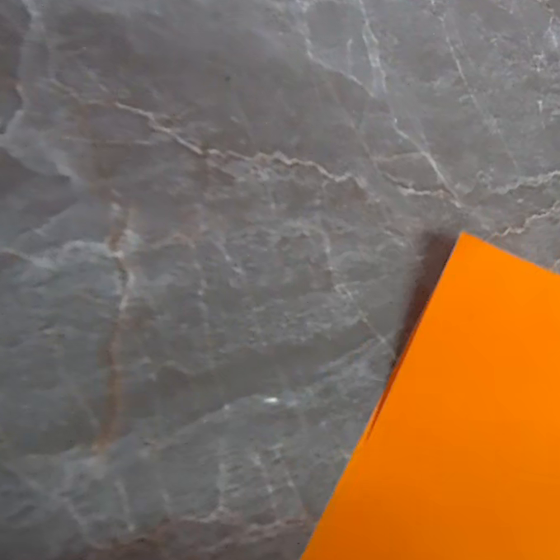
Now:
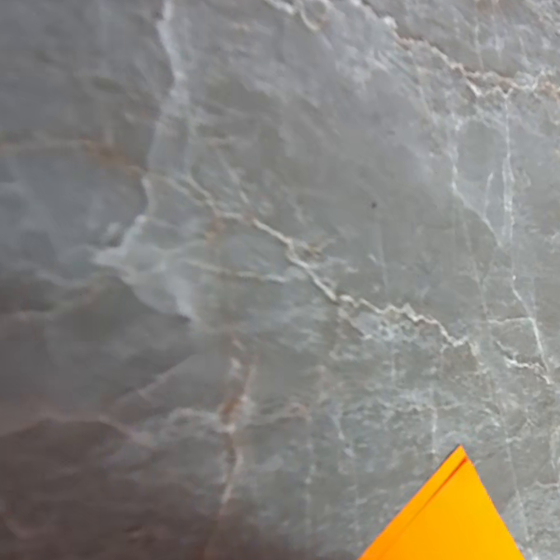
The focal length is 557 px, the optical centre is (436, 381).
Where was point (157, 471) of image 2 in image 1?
[60, 286]
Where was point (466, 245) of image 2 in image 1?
[333, 99]
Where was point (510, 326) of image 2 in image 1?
[399, 160]
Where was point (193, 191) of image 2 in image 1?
[58, 89]
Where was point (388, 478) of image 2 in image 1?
[284, 290]
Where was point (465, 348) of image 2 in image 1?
[350, 182]
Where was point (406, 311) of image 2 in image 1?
[277, 157]
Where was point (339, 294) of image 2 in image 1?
[205, 148]
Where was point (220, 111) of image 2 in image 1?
[72, 32]
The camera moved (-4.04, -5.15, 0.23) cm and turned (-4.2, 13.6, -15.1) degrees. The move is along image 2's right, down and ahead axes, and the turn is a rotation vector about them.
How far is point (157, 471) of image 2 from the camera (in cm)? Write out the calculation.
Same point in image 1: (60, 286)
Lens distortion: small, but non-square pixels can throw off triangulation
Depth by eye ~ 7.3 cm
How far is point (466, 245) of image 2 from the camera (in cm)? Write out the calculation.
Same point in image 1: (333, 99)
Lens distortion: small, but non-square pixels can throw off triangulation
Depth by eye ~ 11.3 cm
